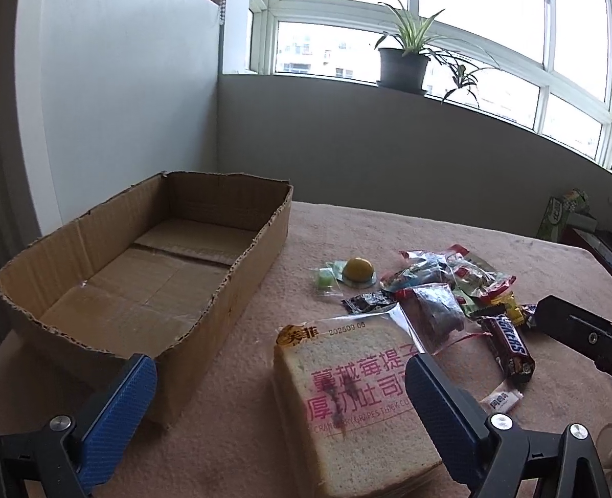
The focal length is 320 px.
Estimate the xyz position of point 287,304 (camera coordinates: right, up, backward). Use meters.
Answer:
(-0.015, -0.046, -0.256)

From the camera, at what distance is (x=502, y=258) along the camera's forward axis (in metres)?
0.38

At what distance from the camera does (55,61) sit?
19.7 centimetres

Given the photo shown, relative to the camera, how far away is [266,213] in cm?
34.6

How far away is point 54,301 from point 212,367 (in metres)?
0.16

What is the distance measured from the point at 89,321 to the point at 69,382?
56mm

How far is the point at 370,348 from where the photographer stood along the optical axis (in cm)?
17.0

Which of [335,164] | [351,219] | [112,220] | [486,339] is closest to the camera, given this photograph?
[486,339]

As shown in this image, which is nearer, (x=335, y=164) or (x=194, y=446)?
(x=194, y=446)

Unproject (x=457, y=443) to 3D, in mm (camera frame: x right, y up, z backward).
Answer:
(43, -52, -67)

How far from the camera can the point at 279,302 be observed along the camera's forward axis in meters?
0.26

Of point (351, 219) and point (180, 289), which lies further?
point (351, 219)

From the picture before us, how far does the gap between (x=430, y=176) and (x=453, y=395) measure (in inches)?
34.65

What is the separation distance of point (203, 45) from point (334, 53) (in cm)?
100.5

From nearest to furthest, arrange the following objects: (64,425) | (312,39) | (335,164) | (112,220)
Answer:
(64,425)
(112,220)
(335,164)
(312,39)

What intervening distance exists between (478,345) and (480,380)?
0.133 ft

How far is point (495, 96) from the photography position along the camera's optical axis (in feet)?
4.56

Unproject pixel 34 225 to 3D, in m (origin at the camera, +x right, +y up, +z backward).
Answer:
(-0.262, 0.028, -0.220)

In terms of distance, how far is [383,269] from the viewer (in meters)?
0.32

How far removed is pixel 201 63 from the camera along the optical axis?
0.60 m

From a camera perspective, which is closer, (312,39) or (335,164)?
(335,164)

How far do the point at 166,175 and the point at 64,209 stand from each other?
131 millimetres

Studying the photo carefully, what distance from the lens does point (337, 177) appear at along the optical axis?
87.2 cm
